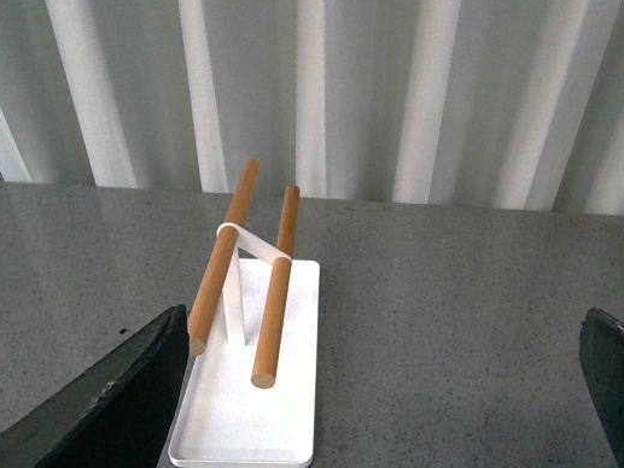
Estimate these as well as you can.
1. Let me know the depth of the white rack near 246,413. Use millimeters.
397
2. Of the two, the point at 460,322 and the point at 526,101, which is closest to the camera?
point at 460,322
3. When you look at this picture and think about how far things are from the camera, which would you say is nearer, the point at 449,208 or the point at 297,337?
point at 297,337
4. Tell me if the point at 68,238 is beyond 1000 mm from the camera. (yes/no)
No
5. in the picture how much farther away the point at 29,136 is than the point at 58,284
Use millimeters.
162
